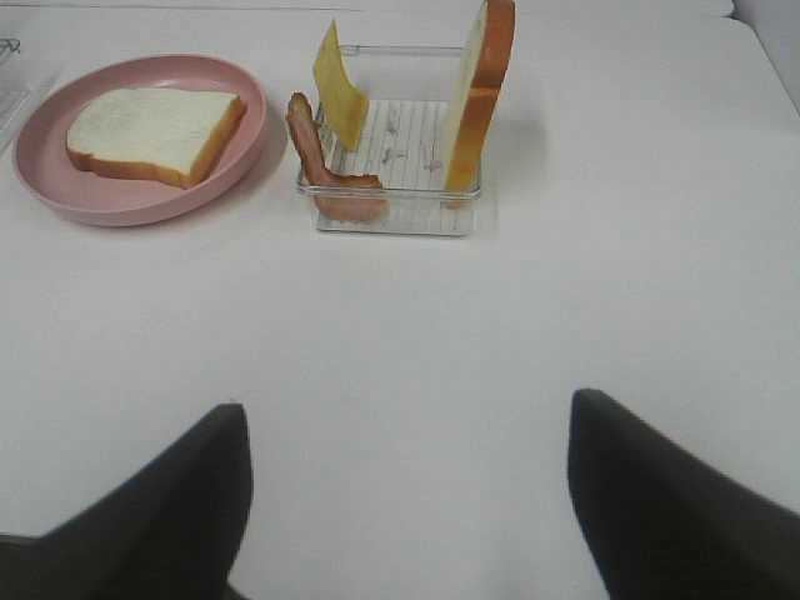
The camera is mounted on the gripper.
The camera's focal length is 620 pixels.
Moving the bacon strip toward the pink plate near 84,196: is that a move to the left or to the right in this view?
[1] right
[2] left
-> 2
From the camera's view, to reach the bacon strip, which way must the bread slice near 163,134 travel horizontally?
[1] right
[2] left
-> 1
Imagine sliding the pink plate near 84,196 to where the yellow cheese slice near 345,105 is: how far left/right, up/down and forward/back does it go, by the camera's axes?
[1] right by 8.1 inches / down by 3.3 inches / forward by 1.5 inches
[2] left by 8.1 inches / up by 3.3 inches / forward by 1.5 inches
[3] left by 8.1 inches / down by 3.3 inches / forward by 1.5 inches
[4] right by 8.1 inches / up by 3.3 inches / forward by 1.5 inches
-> 4
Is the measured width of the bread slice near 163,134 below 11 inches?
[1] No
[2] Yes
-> 2
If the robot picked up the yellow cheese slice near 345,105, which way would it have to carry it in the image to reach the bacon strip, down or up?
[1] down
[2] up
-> 1
